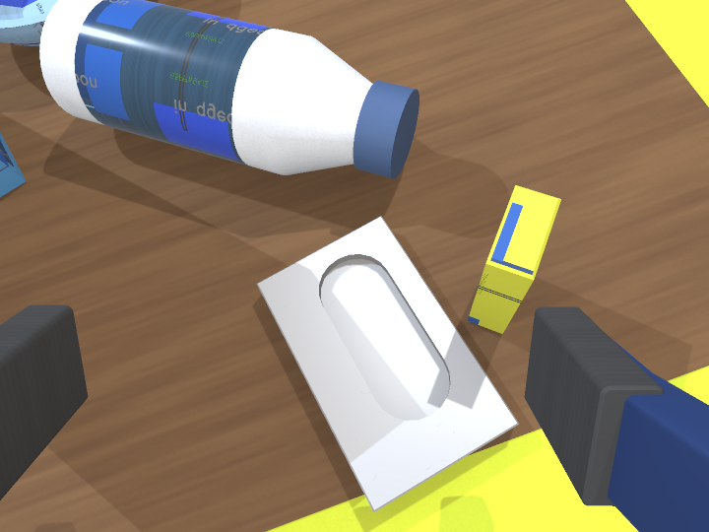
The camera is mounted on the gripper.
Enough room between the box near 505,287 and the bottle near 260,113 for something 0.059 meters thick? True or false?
False.
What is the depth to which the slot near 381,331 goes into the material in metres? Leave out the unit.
0.004
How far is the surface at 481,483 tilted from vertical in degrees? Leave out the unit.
90
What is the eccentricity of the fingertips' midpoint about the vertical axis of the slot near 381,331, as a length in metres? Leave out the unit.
0.023
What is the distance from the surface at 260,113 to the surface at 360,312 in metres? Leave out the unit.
0.071
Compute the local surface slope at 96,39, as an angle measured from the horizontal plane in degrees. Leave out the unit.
20
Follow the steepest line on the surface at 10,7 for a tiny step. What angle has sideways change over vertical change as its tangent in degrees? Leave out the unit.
50
